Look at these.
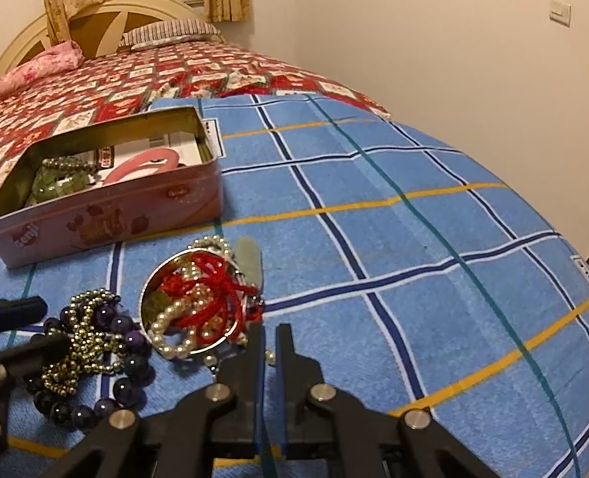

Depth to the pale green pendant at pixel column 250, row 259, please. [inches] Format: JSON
{"result_in": 7.5}
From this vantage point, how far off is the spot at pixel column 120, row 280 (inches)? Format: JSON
{"result_in": 6.8}
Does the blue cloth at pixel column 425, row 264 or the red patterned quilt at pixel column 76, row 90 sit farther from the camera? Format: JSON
{"result": "red patterned quilt"}
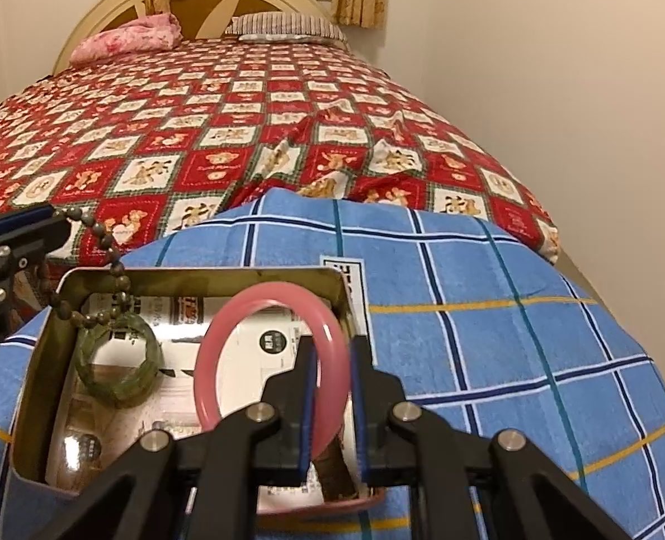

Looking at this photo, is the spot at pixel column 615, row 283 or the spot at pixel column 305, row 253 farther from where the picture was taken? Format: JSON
{"result": "spot at pixel column 615, row 283"}
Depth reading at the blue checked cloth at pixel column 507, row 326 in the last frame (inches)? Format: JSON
{"result_in": 9.9}
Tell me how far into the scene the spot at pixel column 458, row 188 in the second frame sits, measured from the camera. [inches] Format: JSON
{"result_in": 17.0}
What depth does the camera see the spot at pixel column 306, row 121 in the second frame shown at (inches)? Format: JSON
{"result_in": 19.4}
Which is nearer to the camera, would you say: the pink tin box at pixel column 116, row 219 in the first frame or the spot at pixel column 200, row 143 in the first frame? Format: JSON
{"result": "pink tin box at pixel column 116, row 219 in the first frame"}
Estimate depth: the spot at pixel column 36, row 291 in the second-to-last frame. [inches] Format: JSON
{"result_in": 6.1}
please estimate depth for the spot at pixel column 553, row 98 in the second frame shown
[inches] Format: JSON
{"result_in": 41.8}
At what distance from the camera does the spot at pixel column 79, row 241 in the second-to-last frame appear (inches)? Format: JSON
{"result_in": 7.2}
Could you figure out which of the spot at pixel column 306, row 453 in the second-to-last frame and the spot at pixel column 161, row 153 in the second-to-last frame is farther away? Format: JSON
{"result": "spot at pixel column 161, row 153 in the second-to-last frame"}
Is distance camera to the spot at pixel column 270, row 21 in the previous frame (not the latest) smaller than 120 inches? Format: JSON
{"result": true}
